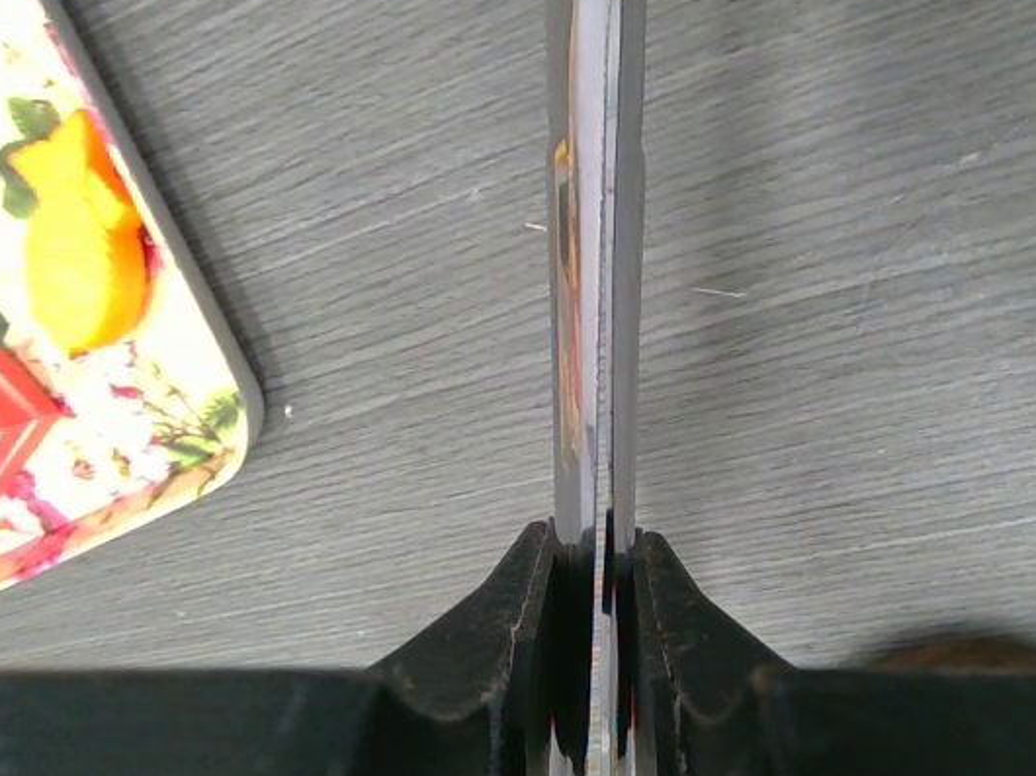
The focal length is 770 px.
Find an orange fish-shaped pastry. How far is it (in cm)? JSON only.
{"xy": [83, 245], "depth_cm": 20.3}
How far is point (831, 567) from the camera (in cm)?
19.6
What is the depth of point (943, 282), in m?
0.170
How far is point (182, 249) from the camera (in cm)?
20.8
